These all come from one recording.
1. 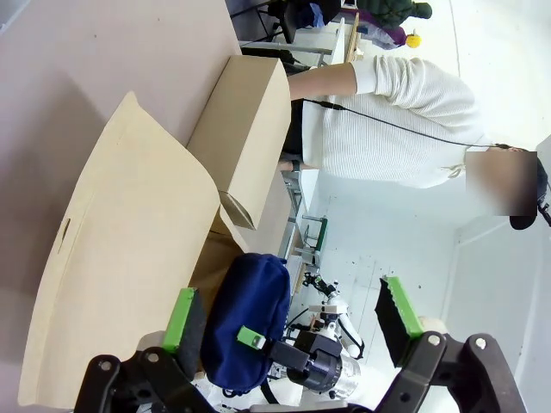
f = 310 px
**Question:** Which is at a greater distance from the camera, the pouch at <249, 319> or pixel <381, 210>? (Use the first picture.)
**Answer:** pixel <381, 210>

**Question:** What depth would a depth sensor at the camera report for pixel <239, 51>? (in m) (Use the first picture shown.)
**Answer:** 0.49

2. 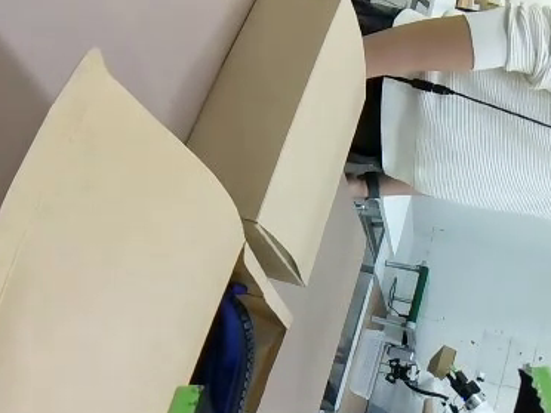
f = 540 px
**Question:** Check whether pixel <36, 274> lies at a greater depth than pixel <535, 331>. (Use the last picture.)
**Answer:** no

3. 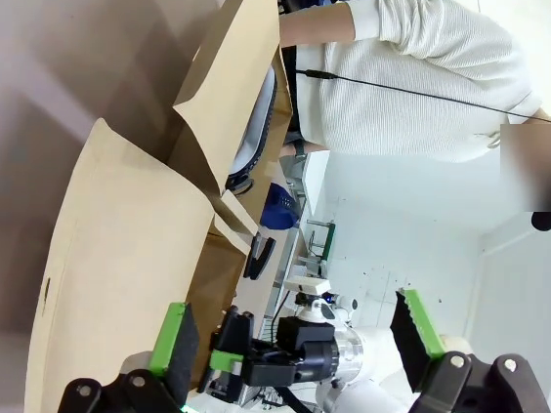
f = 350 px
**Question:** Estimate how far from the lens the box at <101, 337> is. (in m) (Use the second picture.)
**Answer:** 0.25

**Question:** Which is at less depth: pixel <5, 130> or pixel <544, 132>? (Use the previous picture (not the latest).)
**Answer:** pixel <5, 130>

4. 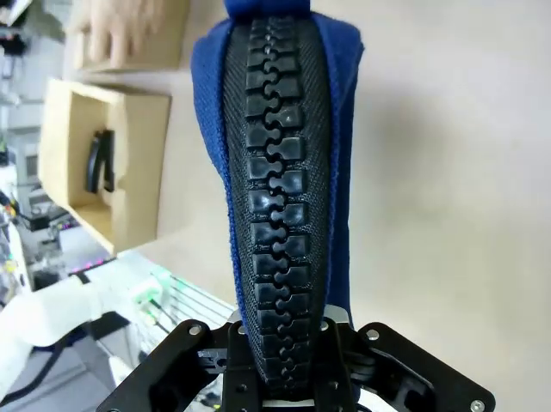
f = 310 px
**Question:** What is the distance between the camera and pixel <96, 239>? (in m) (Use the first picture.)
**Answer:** 0.20

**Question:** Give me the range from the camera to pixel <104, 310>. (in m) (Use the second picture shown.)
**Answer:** 0.25

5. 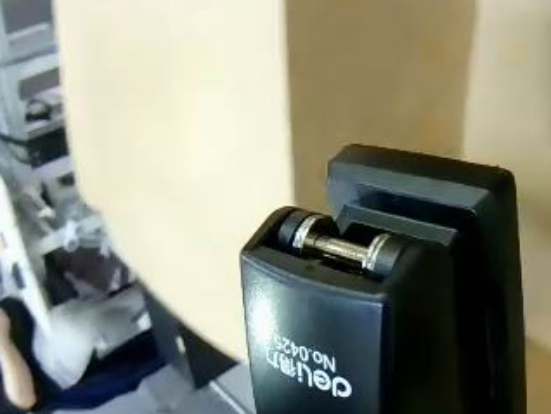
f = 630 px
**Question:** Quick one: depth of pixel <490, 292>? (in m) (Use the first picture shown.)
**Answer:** 2.53

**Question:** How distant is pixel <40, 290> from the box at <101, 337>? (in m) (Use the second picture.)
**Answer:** 0.05

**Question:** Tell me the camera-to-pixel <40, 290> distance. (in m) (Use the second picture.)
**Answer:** 0.21

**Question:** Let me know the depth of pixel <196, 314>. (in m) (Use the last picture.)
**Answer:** 0.27

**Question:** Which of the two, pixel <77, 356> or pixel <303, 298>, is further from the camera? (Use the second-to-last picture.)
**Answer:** pixel <77, 356>

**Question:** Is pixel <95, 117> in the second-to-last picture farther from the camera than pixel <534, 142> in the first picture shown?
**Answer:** no

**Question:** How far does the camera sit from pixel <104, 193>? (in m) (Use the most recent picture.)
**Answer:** 0.32

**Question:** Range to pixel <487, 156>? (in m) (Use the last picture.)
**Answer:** 0.23

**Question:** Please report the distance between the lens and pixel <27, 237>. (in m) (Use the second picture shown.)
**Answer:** 0.21

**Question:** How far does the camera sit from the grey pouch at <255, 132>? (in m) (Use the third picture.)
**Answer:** 0.46

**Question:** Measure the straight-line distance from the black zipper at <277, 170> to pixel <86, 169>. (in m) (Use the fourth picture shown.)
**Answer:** 0.57

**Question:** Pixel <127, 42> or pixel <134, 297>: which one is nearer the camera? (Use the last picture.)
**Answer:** pixel <127, 42>

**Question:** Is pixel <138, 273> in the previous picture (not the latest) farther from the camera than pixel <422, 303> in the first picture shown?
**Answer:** no

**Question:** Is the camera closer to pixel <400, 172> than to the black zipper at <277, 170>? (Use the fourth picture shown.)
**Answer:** no

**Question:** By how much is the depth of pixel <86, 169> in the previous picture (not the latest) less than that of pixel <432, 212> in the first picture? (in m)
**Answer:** 2.98

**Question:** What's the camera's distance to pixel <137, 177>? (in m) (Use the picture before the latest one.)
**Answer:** 0.42

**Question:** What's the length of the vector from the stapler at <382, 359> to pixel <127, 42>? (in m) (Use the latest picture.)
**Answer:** 0.19

